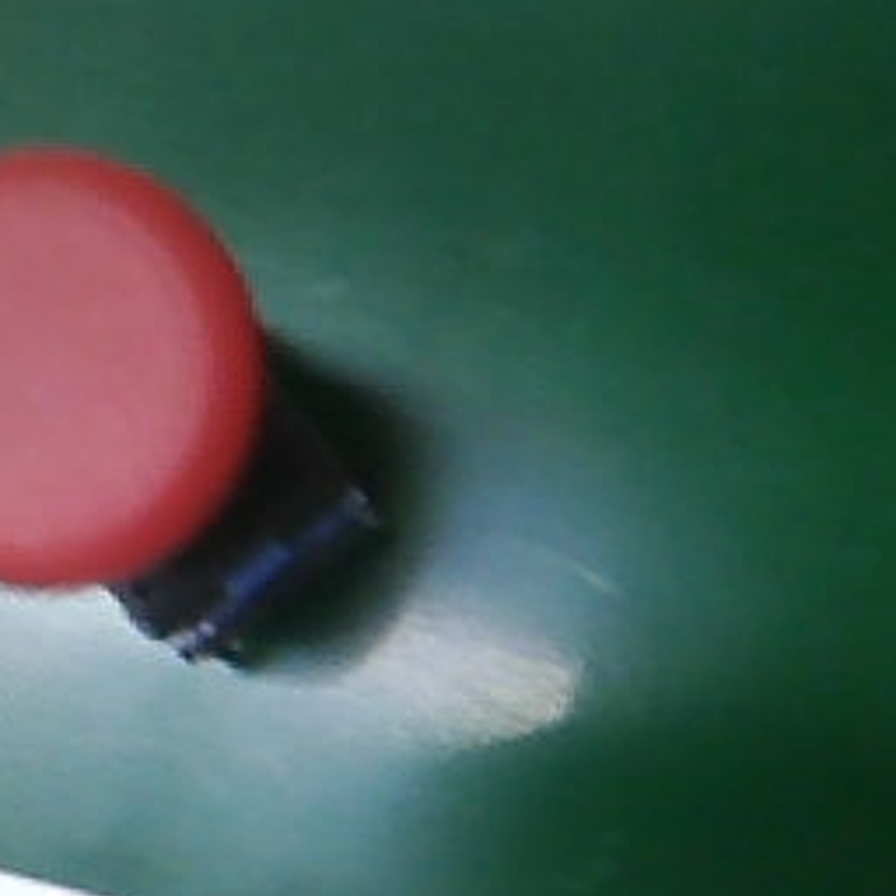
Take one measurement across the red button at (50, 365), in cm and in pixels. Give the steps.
Physical span ~ 3.8 cm
Edges: (50, 148), (50, 586)
Span in the image = 586 - 148 = 438 px
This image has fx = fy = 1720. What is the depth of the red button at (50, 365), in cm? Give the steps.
Depth = focal length * physical span / span in the image = 1720 * 3.8 / 438 = 14.9 cm
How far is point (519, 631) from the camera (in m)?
0.22
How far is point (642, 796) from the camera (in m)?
0.22
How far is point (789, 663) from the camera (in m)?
0.22
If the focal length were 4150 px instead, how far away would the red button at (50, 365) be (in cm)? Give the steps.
Depth = focal length * physical span / span in the image = 4150 * 3.8 / 438 = 36.0 cm
